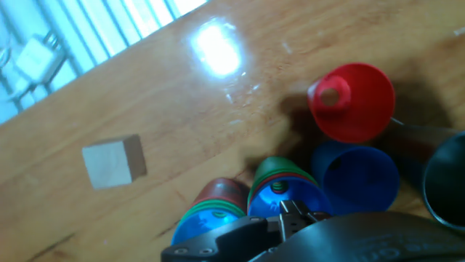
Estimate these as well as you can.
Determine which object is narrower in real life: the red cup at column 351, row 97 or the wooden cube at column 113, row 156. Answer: wooden cube
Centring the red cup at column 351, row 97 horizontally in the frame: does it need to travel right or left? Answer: left
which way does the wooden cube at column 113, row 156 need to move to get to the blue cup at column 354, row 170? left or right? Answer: right
